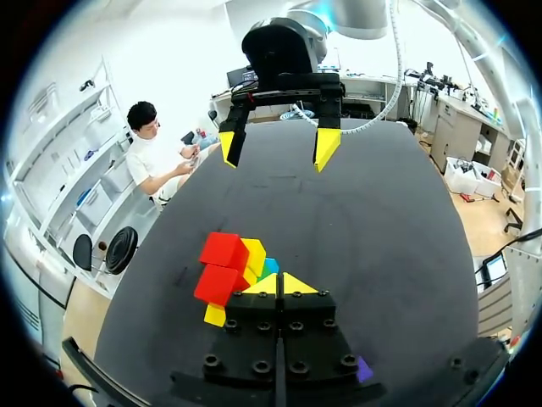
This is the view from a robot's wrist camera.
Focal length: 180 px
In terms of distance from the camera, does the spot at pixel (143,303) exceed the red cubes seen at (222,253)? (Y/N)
Y

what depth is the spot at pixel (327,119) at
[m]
0.146 meters

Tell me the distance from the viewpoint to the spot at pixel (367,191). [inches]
12.2 inches

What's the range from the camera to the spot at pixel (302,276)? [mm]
229 millimeters

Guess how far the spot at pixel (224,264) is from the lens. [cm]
12.9 centimeters

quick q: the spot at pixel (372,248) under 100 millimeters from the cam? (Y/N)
N

